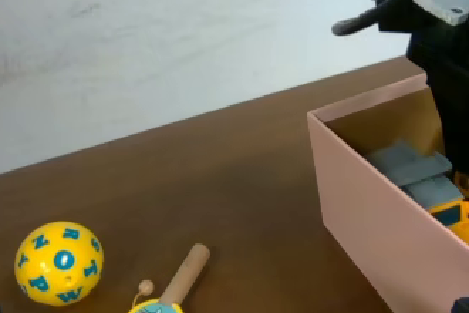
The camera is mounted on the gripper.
the one-eyed yellow ball at [61, 252] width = 61mm.
camera range to the one-eyed yellow ball at [61, 252] = 331mm.
